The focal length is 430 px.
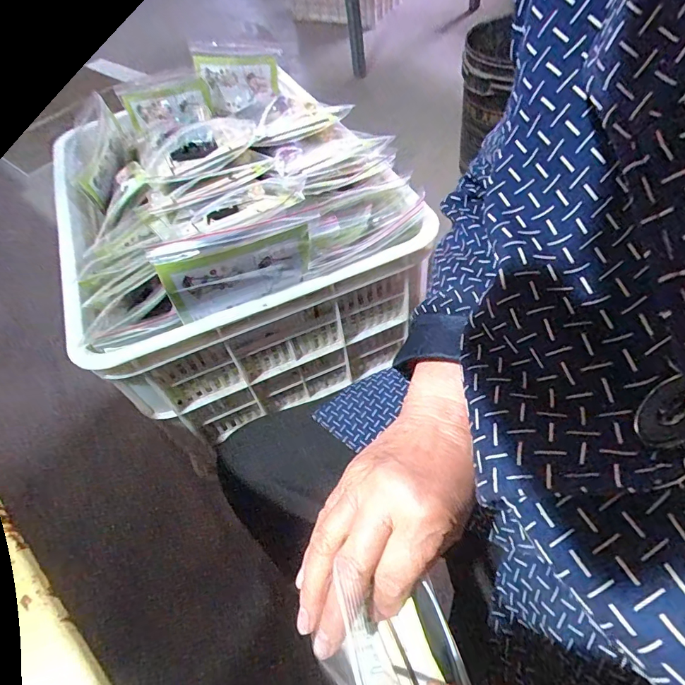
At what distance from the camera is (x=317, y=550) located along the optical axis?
0.237 meters

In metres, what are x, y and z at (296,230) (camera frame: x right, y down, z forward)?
(-0.042, -0.103, 0.397)

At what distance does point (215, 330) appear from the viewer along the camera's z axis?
44.7cm

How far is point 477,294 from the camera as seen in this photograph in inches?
11.64

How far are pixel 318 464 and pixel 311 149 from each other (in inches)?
15.76

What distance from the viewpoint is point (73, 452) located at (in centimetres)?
152.0

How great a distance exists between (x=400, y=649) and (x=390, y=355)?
1.339 ft

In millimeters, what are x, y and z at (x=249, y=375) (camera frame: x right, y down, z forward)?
(-114, 40, 533)

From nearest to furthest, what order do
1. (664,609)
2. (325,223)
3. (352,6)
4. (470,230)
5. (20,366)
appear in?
(664,609) → (470,230) → (325,223) → (20,366) → (352,6)

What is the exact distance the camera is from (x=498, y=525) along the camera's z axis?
1.012 feet

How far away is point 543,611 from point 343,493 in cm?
15.5

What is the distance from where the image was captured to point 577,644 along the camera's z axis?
261 millimetres

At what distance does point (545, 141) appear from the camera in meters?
0.193

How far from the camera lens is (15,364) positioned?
1365 mm

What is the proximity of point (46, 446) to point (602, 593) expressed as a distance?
1.752 meters

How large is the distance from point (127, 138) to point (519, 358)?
2.796 feet

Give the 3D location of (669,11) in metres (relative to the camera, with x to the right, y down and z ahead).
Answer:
(0.099, -0.101, 0.132)

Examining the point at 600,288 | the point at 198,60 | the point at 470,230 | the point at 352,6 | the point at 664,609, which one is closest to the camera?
the point at 664,609

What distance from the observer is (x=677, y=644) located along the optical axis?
0.119 m

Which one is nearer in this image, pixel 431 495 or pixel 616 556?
pixel 616 556

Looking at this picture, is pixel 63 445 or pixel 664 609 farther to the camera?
pixel 63 445

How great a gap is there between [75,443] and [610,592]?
1.744 m

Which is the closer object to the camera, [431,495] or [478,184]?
[431,495]
